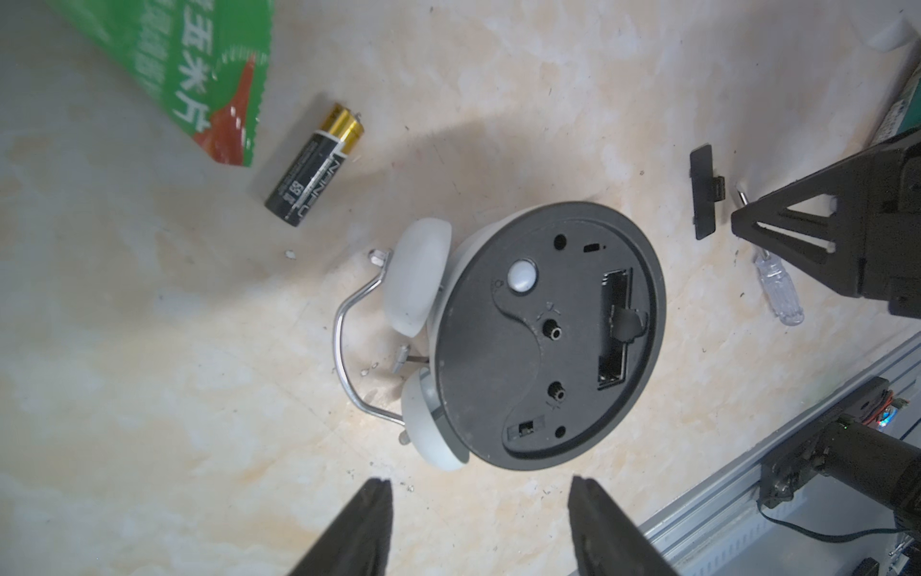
In the camera image, which side of the green packet near (x=190, y=46), left or right, is the one nearer the gripper?
=> right
If you ran a tape measure from the lens to each object, which of the battery near (x=327, y=149) or the green packet near (x=190, y=46) would give the smaller reading?
=> the green packet
Would the battery near (x=327, y=149) need a longer hook than the green packet near (x=190, y=46) to pull it in to the camera?
=> yes
